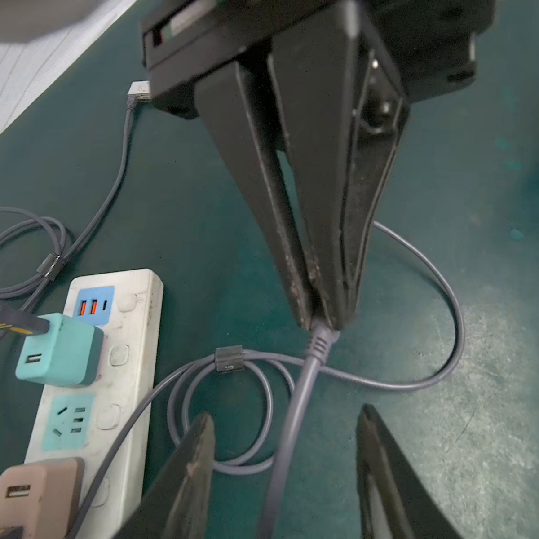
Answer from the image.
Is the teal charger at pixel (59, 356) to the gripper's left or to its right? Left, no doubt.
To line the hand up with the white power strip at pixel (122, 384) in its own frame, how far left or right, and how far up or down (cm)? You'd move 11.3 centimeters to the left and 9.4 centimeters down.
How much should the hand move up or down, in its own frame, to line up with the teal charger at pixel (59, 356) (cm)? In the gripper frame, the vertical correction needed to align with the teal charger at pixel (59, 356) is 5.6 centimeters down.
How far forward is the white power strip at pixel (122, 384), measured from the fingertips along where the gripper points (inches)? Roughly 4.0 inches.
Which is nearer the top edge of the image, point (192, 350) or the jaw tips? Point (192, 350) is closer to the top edge than the jaw tips.
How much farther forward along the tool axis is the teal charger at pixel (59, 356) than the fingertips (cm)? Something like 9.0 centimeters.
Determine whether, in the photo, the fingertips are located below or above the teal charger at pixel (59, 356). In the photo, the fingertips are below the teal charger at pixel (59, 356).
